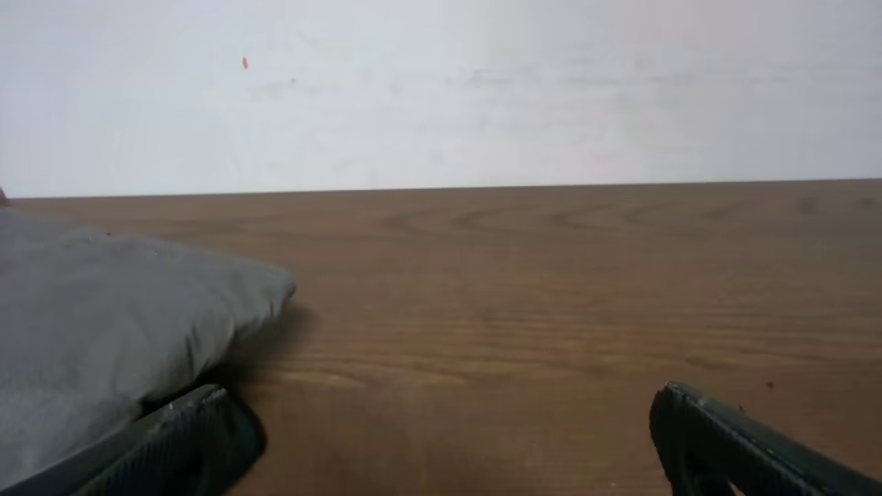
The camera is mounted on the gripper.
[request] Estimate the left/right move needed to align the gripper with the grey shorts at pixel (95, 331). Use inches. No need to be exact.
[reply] 6 inches left
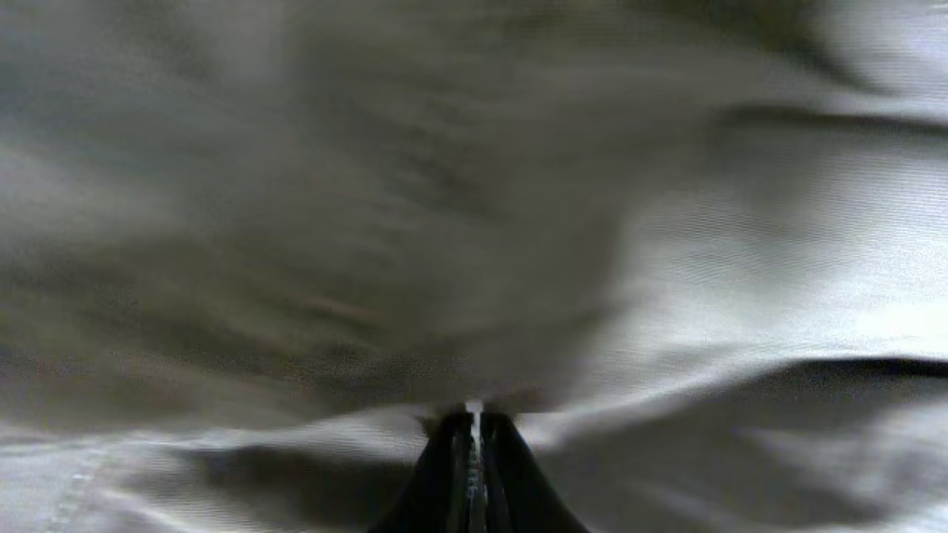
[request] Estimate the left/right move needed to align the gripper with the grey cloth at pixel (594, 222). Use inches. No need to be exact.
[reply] 1 inch right
